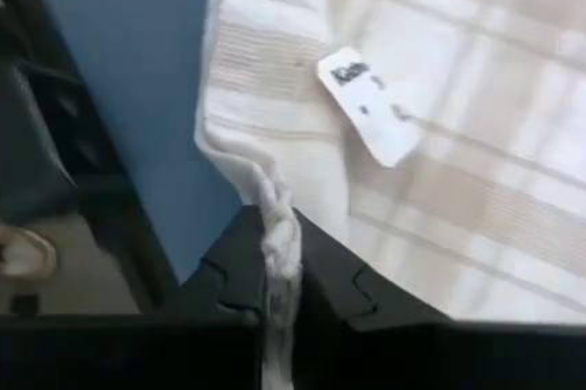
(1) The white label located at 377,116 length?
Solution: Estimated 4.4 cm.
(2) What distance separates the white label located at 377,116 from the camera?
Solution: It's about 15.4 cm away.
